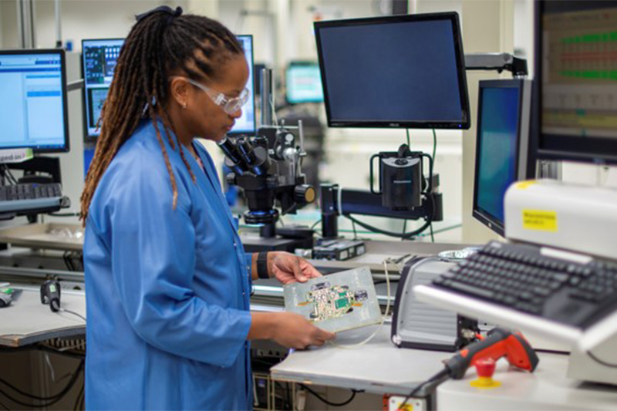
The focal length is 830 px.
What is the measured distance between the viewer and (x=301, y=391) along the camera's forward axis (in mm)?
2615

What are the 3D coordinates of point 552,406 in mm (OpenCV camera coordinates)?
(420, 347, 1427)

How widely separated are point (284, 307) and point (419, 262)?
40cm

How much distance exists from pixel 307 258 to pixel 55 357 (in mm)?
1255

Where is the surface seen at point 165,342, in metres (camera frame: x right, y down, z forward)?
(-0.28, 0.26, 1.60)

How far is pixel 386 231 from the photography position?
2883mm

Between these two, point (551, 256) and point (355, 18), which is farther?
point (355, 18)

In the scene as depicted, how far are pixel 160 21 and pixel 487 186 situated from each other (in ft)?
2.84

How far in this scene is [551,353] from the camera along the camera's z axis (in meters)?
1.72

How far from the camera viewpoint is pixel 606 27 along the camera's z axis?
136cm

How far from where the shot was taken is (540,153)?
1474 mm

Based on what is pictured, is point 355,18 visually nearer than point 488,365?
No

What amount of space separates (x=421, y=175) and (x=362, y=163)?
17.7 ft

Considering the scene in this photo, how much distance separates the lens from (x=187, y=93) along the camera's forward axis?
1.64m

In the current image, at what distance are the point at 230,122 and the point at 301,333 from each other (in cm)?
46

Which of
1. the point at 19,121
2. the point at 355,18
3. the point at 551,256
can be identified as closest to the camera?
the point at 551,256

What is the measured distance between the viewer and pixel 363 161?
7.75 m

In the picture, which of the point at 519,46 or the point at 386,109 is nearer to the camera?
the point at 386,109

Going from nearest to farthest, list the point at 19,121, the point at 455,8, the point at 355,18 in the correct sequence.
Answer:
the point at 355,18 → the point at 19,121 → the point at 455,8

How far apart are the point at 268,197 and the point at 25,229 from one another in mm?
1175

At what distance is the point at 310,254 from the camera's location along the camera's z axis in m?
2.58

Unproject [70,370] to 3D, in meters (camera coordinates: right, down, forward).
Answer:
(-0.91, 0.63, 3.17)

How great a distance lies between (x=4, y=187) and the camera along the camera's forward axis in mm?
2789
